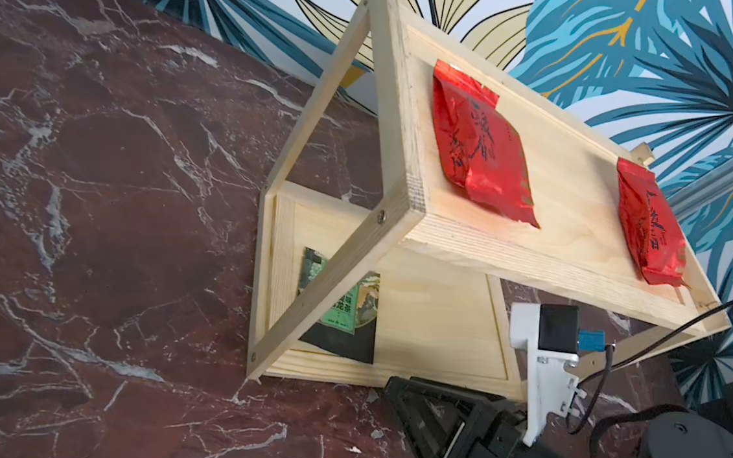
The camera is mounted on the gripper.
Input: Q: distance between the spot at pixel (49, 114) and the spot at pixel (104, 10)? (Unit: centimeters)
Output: 14 centimeters
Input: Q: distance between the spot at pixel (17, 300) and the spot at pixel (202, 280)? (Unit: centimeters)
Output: 12 centimeters
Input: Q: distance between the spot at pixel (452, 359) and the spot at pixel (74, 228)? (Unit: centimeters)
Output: 35 centimeters
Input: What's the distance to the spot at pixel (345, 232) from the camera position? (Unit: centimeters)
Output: 45 centimeters
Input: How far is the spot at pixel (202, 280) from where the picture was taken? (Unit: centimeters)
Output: 37 centimeters
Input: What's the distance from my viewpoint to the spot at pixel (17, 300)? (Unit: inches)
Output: 12 inches
